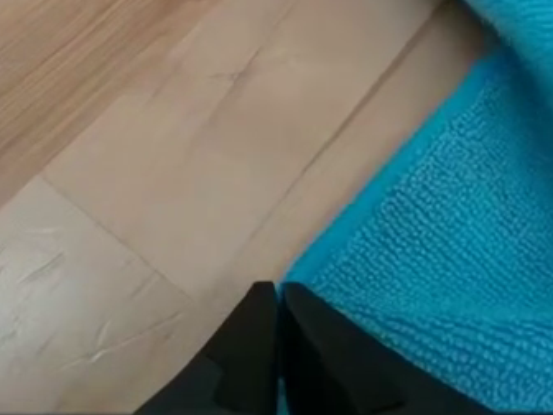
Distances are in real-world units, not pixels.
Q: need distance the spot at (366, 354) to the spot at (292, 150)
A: 5.2 centimetres
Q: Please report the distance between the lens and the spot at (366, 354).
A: 7.4 centimetres
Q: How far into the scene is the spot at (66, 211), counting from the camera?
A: 9.9 centimetres
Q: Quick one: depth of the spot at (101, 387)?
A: 9.1 centimetres
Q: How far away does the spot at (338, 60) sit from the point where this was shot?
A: 12.3 centimetres
